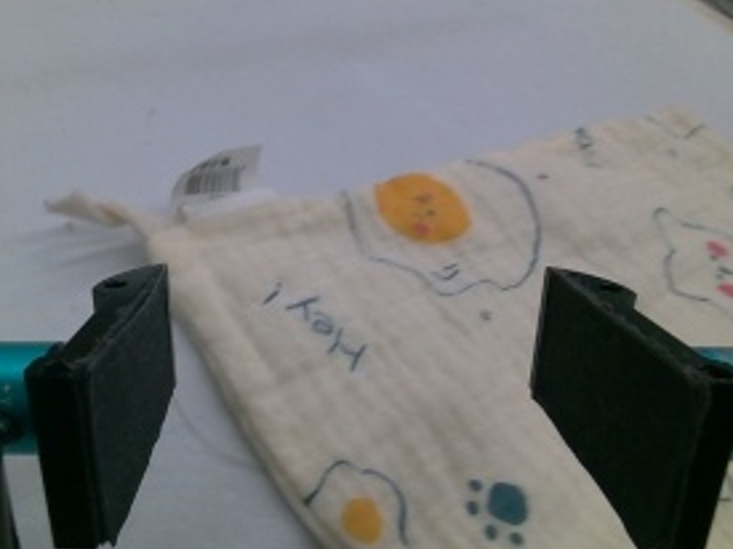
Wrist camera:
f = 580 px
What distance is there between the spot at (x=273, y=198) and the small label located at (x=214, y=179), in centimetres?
2.1 cm.
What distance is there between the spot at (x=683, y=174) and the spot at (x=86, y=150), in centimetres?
26.5 cm.
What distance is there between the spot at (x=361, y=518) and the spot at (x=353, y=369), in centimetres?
4.0 cm.
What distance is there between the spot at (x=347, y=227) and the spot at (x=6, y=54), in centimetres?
14.5 cm.
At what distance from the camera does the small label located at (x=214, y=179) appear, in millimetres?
191 mm.
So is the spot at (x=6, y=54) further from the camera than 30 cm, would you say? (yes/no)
No.
